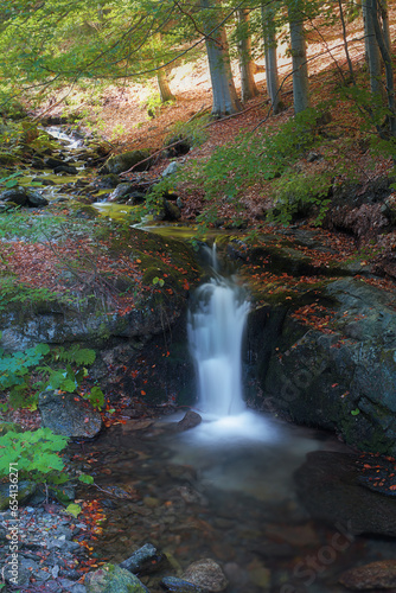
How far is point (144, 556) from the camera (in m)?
3.658
